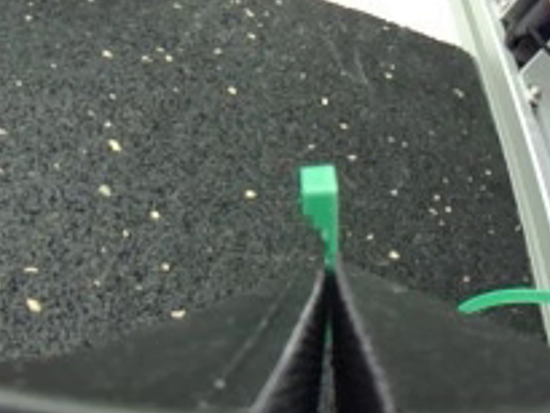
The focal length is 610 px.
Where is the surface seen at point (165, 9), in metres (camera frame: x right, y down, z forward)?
(-0.068, -0.117, 0.349)

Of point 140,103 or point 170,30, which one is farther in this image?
point 170,30

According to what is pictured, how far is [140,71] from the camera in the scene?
0.320m

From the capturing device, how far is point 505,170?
404 millimetres

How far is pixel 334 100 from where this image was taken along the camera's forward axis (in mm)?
369

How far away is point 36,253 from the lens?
25.0cm

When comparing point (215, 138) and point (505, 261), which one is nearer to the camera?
point (215, 138)

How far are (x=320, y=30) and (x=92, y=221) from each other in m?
0.213

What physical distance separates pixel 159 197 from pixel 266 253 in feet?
0.191

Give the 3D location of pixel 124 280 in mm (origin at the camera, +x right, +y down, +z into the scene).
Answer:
(-66, 33, 261)

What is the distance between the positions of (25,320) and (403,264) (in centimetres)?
19.7

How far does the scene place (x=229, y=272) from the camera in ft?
0.933

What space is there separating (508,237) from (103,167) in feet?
0.824

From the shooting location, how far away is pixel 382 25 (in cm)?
42.9

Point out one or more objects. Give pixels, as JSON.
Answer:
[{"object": "green cable tie", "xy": [320, 205]}]

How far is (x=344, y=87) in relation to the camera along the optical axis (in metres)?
0.378

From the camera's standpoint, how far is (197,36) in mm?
349

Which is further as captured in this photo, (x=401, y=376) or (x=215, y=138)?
(x=215, y=138)
